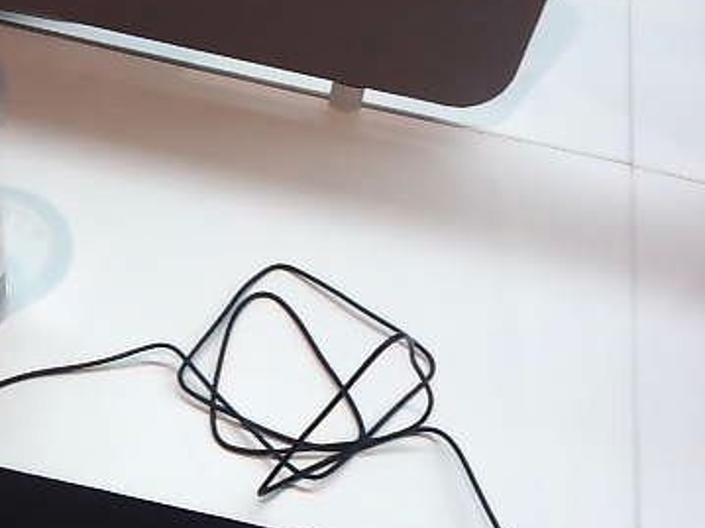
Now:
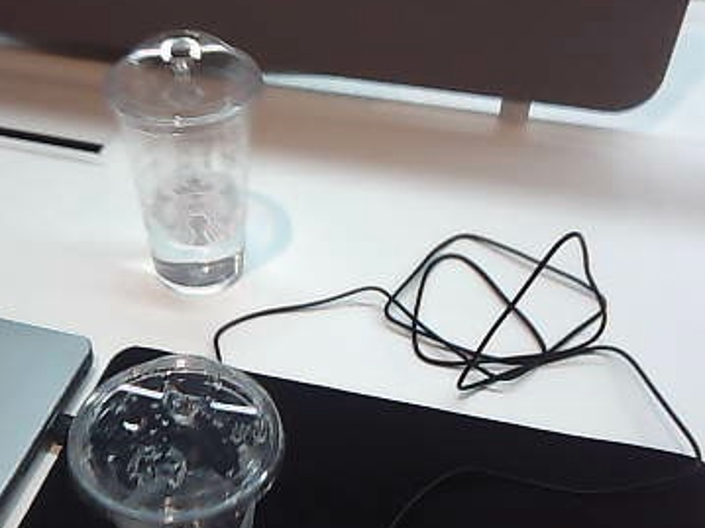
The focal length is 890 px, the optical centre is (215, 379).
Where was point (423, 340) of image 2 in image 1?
[223, 418]
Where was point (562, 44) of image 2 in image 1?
[403, 23]
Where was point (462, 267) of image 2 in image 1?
[275, 311]
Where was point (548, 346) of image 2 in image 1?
[367, 427]
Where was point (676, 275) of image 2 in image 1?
[514, 327]
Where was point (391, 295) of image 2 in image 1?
[187, 355]
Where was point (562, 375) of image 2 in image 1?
[381, 466]
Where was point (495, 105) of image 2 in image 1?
[325, 85]
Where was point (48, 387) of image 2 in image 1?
out of view
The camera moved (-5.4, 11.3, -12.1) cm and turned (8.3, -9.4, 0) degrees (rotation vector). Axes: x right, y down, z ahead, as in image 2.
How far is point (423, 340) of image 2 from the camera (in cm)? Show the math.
In image 1: (223, 418)
Lens distortion: small
With the camera's turn undone = (223, 418) rotated by (-8.3, 9.4, 0) degrees = (372, 551)
Disparity in y = 551 - 340 = 211 px
Pixels from centre = 551 - 379 = 172 px
Depth = (focal length * move down - pixels from centre * move ahead) / disparity = (890 * 11.3 - 172 * (-12.1)) / 211 = (10057 - (-2081.2)) / 211 = 12138.2 / 211 = 57.5 cm
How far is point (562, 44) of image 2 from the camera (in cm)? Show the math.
In image 1: (403, 23)
Lens distortion: small
With the camera's turn undone = (403, 23) rotated by (-8.3, 9.4, 0) degrees = (550, 152)
Disparity in y = 152 - 44 = 108 px
Pixels from centre = 152 - 379 = -227 px
Depth = (focal length * move down - pixels from centre * move ahead) / disparity = (890 * 11.3 - (-227) * (-12.1)) / 108 = (10057 - 2746.7) / 108 = 7310.3 / 108 = 67.7 cm
